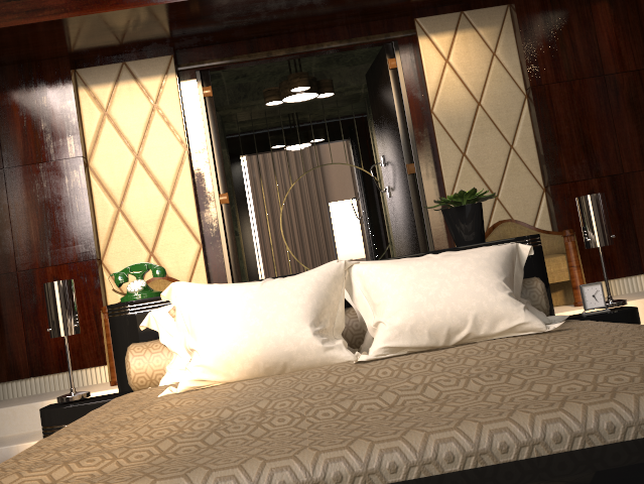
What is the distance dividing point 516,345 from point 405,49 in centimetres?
376

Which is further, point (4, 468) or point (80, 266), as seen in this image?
point (80, 266)

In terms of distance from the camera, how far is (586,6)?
5.39 metres

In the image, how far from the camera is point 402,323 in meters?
2.34

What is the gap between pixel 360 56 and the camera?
22.2ft

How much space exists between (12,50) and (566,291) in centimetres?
343

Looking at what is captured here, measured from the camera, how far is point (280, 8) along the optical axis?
16.5 ft

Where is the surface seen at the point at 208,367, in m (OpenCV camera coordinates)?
(-0.30, 0.32, 2.34)

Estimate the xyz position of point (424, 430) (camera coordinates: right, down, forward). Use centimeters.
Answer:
(14, 26, 123)

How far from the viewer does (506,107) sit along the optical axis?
543cm

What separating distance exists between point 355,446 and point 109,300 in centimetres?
426

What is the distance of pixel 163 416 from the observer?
1.83m

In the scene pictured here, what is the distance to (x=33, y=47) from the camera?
5.02m

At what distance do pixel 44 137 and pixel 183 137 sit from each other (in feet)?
2.64

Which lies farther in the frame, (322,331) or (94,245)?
(94,245)

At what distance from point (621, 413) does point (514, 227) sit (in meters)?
4.13

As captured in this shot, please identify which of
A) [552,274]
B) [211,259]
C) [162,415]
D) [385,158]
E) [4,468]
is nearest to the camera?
[4,468]

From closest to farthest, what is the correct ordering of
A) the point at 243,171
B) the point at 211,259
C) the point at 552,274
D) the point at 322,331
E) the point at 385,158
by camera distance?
the point at 322,331 → the point at 552,274 → the point at 211,259 → the point at 385,158 → the point at 243,171

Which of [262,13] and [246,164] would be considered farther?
[246,164]

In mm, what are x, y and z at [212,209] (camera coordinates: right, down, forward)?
(-671, -201, 5463)

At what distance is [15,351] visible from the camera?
5149mm

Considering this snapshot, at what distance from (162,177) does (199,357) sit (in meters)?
3.12

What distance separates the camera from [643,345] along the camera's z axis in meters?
1.76
